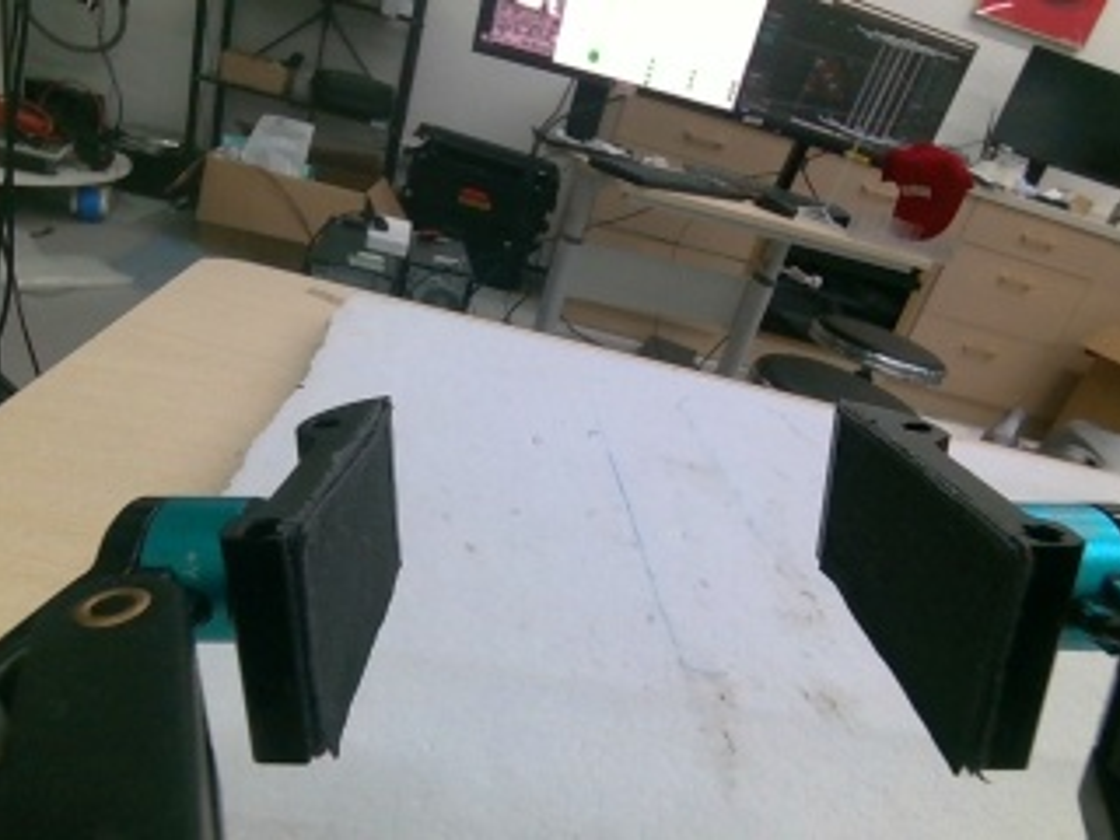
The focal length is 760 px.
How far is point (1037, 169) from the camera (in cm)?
304.1
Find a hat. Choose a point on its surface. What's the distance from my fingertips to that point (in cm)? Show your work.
Where the fingertips would meet: at (604, 470), depth ≈ 11.4 cm
Hat: at (922, 166), depth ≈ 164.7 cm
Ahead = object depth - fingertip depth = 164.7 - 11.4 = 153.3 cm
Right of the fingertips ≈ 82.4 cm
Down from the fingertips ≈ -56.2 cm
Total distance = √(ahead² + right² + down²) = √(153.3² + 82.4² + (-56.2)²) = 182.9 cm
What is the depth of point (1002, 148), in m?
2.949
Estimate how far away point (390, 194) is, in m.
2.576
